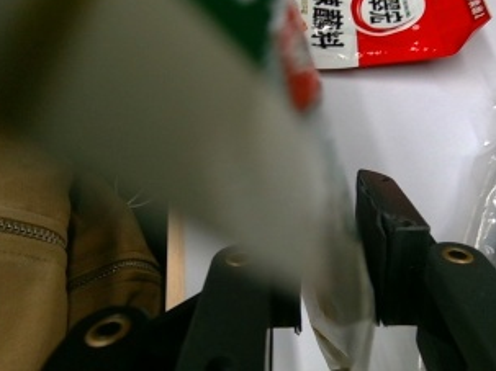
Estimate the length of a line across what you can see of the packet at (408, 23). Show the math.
True size ~ 14.0 cm
Edges: (305, 23), (483, 23)
Size in pixels = 483 - 305 = 178 px
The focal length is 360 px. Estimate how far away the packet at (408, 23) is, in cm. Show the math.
Distance from the camera = focal length * true size / size in pixels = 360 * 14.0 / 178 = 28.3 cm
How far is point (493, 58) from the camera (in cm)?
28.4
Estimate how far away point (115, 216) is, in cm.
25.9
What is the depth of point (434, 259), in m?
0.069
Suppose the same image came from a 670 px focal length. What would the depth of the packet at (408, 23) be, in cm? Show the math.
Distance from the camera = focal length * true size / size in pixels = 670 * 14.0 / 178 = 52.7 cm
